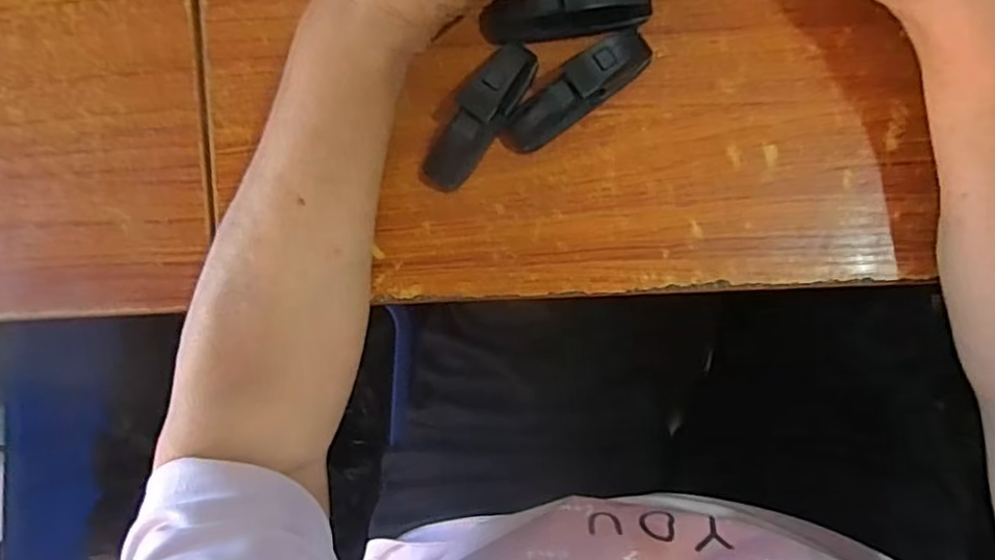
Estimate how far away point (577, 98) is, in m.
0.293
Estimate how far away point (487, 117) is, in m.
0.297
